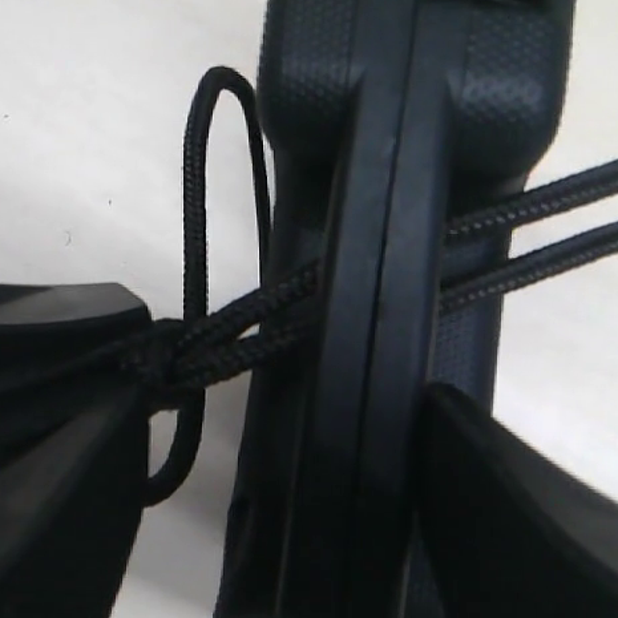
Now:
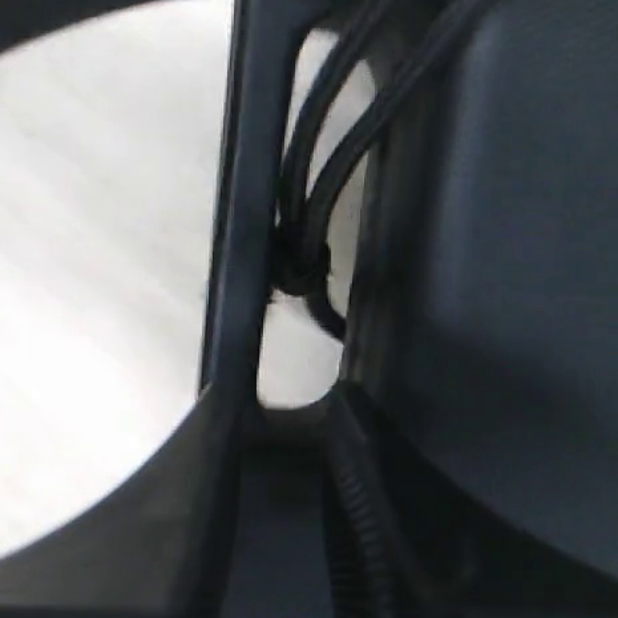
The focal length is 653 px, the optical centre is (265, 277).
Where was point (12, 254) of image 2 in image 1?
out of view
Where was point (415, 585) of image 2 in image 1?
on the gripper
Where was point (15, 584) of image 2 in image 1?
on the gripper
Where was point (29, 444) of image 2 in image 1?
out of view
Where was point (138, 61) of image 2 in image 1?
out of view
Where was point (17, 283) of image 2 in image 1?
out of view
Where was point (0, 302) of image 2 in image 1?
out of view
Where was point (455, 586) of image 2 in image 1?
on the gripper
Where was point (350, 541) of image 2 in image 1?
on the gripper
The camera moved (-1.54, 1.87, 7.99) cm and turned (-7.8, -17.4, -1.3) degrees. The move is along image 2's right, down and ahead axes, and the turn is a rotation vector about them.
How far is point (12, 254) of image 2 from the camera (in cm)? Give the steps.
Match in image 1: out of view, so can't triangulate
Depth ≈ 31.6 cm
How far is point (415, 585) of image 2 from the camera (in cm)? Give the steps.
Match in image 1: it moves with the camera, so can't triangulate
Depth ≈ 5.8 cm
